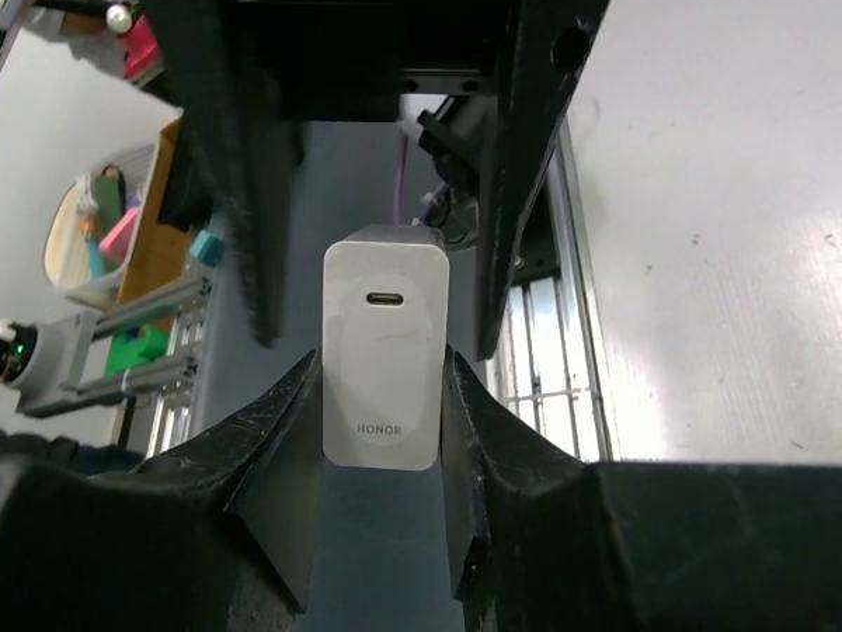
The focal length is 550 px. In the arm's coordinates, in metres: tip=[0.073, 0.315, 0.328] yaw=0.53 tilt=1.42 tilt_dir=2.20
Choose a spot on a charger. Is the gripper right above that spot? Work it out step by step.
Charger: pixel (385, 273)
Where the gripper would land: (384, 360)
Gap right in the picture ~ 0.019 m
Gap up in the picture ~ 0.007 m
Picture right, in the arm's axes = (cos(yaw), sin(yaw)) = (cos(0.53), sin(0.53)) = (0.863, 0.506)
Picture up, in the arm's axes = (-sin(yaw), cos(yaw)) = (-0.506, 0.863)
Move = gap right * picture right + gap up * picture up = 0.019 * (0.863, 0.506) + 0.007 * (-0.506, 0.863) = (0.013, 0.016) m
New position = tip + move = (0.073, 0.315) + (0.013, 0.016) = (0.086, 0.331) m
Distance to move = sqrt(0.013**2 + 0.016**2) = 0.021 m
Lined up (within 0.02 m)? 0.021 >= 0.02, so no
